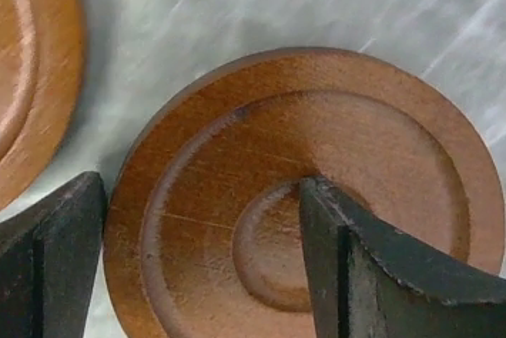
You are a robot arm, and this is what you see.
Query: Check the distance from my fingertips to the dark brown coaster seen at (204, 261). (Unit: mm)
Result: Something like 24 millimeters.
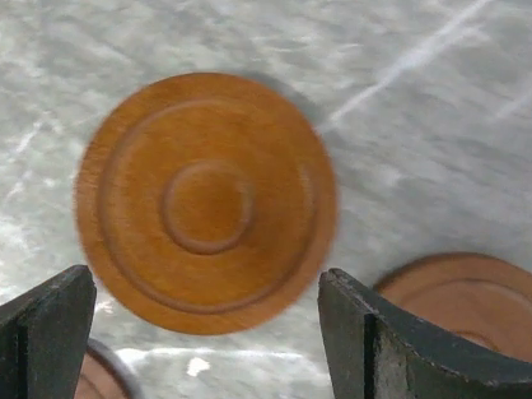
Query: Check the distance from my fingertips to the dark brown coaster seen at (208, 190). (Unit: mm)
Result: Something like 67 millimeters.
